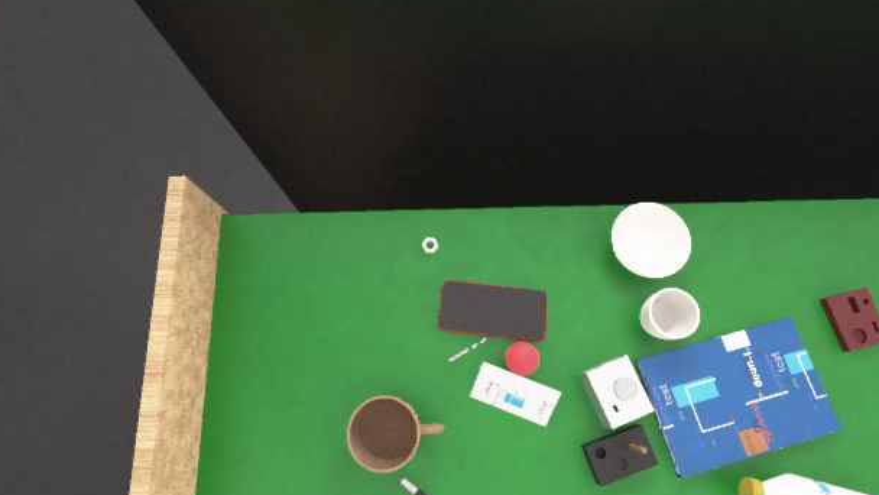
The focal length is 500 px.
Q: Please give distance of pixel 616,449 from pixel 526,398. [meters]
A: approx. 0.123 m
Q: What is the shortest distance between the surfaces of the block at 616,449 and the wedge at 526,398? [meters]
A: approx. 0.049 m
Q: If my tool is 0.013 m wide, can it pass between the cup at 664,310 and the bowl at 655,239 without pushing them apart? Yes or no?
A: yes
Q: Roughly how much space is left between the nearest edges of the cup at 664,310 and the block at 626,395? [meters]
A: approx. 0.045 m
